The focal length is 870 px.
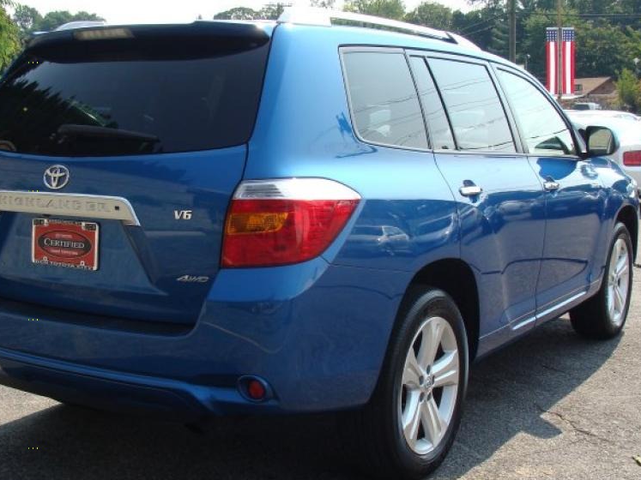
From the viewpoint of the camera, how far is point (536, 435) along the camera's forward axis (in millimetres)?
4167

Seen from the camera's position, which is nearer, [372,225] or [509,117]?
[372,225]

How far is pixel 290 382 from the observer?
9.54 feet

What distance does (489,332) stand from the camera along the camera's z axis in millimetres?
4086

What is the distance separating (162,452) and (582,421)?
6.74 feet

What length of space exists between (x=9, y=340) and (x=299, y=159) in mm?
1293

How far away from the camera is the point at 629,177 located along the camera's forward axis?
6097 millimetres

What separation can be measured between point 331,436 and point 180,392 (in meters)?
1.32

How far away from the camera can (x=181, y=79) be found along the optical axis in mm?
3169

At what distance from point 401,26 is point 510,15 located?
33309 millimetres

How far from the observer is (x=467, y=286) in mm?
3879

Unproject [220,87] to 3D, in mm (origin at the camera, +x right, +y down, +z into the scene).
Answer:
(-359, -545, 3100)

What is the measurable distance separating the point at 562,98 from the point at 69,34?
32.8m

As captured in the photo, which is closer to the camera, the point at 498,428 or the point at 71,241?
the point at 71,241

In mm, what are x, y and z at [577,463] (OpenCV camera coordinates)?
(1115, 968, 3838)

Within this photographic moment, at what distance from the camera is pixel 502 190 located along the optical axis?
13.5 ft

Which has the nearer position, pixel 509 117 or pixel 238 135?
pixel 238 135

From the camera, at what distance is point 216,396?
2911 mm

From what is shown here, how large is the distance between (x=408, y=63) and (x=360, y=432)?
5.29ft

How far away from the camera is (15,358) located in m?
3.20

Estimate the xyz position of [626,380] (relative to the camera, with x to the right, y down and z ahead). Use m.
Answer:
(1.76, 0.80, 5.08)
